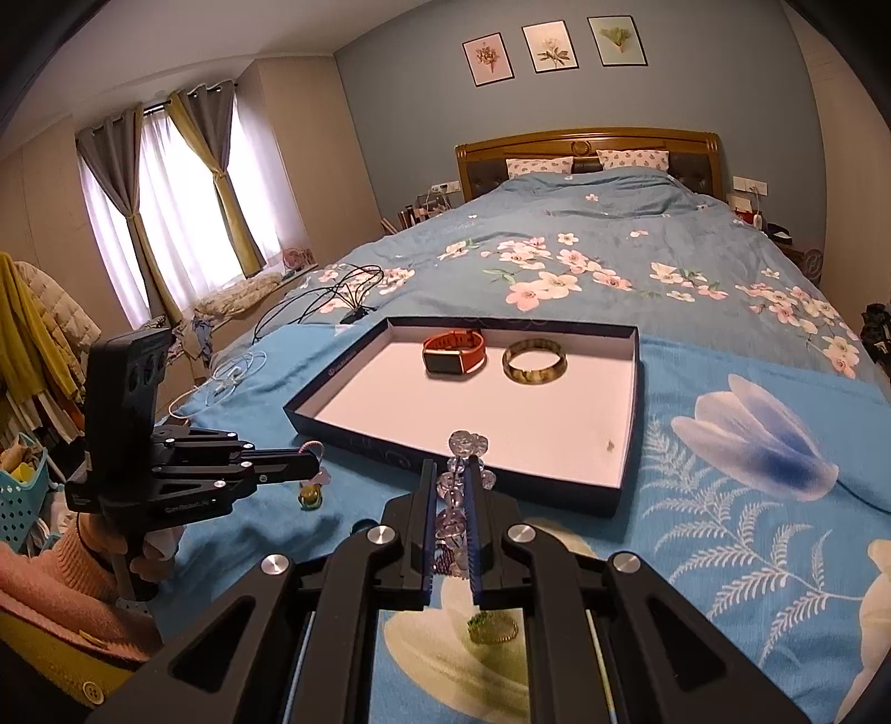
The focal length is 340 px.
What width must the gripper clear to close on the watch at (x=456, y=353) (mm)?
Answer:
63 mm
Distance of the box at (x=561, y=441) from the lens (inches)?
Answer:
9.5 in
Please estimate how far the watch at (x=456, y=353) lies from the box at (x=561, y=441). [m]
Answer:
0.134 m
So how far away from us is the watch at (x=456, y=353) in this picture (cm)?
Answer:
32.6 cm
